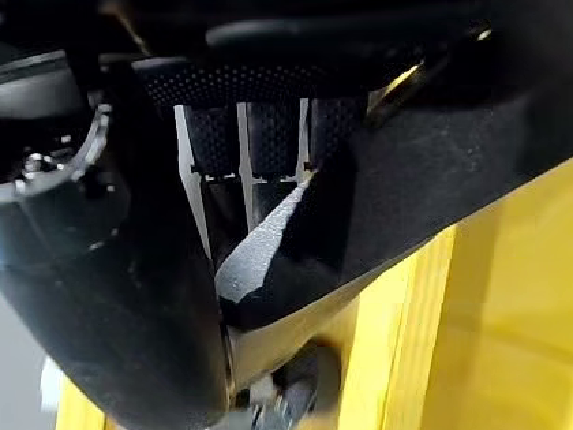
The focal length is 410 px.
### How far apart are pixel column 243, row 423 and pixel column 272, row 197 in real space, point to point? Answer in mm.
283

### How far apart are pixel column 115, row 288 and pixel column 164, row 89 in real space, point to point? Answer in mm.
46

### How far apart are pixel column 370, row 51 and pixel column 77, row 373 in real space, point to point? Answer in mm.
77

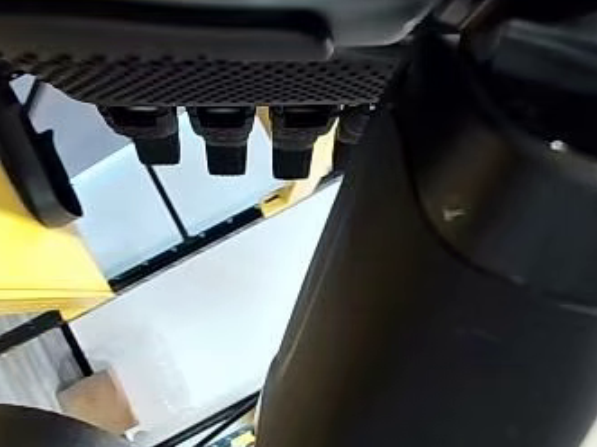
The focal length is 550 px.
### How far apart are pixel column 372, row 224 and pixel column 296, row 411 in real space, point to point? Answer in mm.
33

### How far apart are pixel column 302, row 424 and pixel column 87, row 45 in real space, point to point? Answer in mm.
60

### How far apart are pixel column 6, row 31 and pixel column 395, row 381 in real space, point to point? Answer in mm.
64

